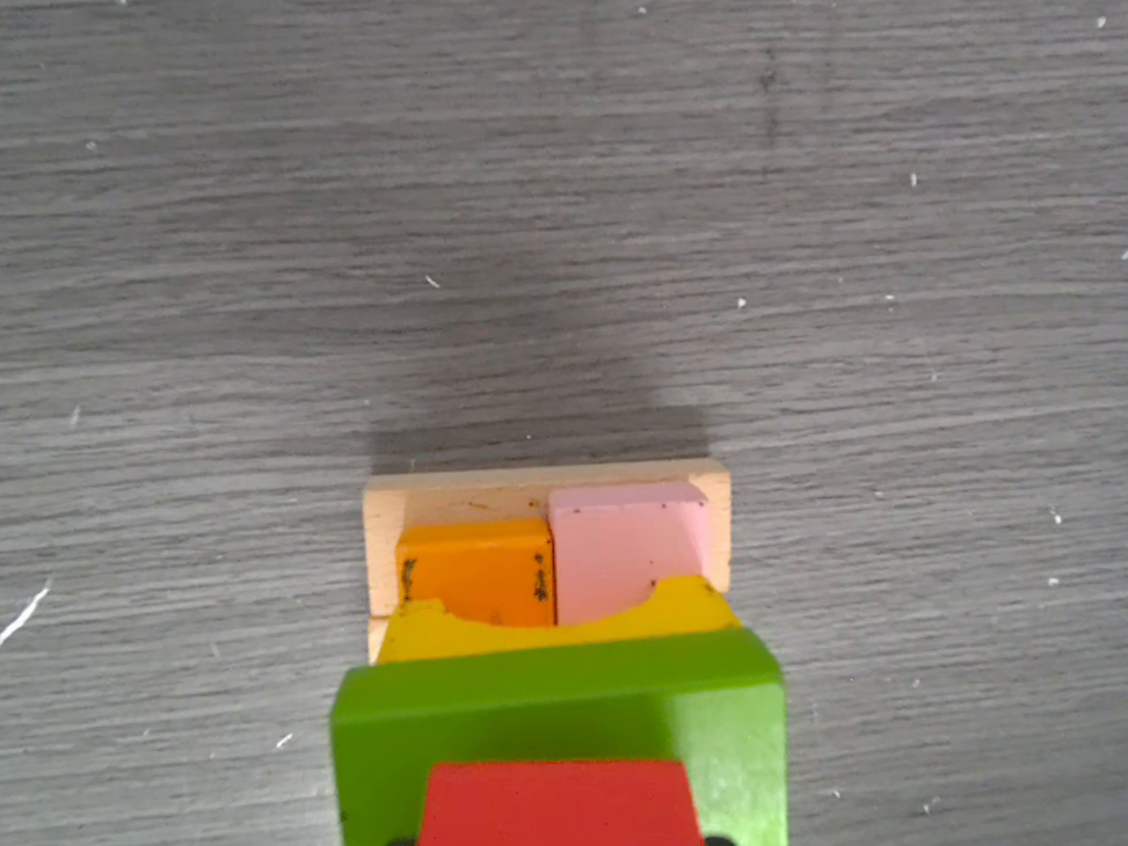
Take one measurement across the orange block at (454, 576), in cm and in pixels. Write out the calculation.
Physical span ≈ 2.8 cm
Edge pixels: (397, 579), (551, 572)
Span in the image = √((551 − 397)² + (579 − 572)²) = 154 px
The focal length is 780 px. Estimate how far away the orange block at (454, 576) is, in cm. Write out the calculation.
Distance from the camera = focal length × physical span ÷ span in the image = 780 × 2.8 ÷ 154 = 14.2 cm
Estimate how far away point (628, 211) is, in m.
0.164
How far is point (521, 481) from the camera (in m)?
0.161
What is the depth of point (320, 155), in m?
0.157
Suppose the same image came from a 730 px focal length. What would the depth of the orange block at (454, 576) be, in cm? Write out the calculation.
Distance from the camera = focal length × physical span ÷ span in the image = 730 × 2.8 ÷ 154 = 13.3 cm
